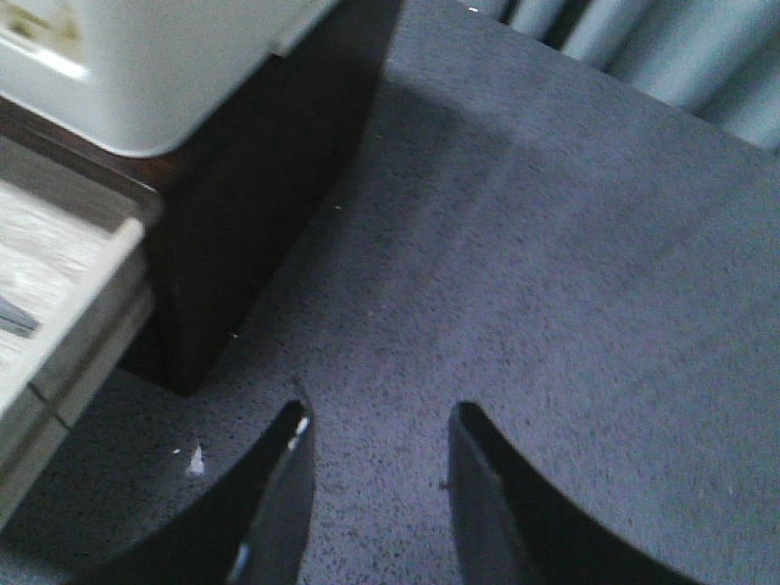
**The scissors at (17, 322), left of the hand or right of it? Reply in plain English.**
Horizontally, the scissors at (17, 322) is offset from the gripper to the left.

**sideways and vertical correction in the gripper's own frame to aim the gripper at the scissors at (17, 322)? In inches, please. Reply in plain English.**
The sideways and vertical offset from the gripper's axis to the scissors at (17, 322) is 6.1 in left and 1.3 in down.

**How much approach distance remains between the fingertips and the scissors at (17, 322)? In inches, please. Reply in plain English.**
Projected onto the approach axis, the distance from the fingertips to the scissors at (17, 322) comes to 5.1 in.

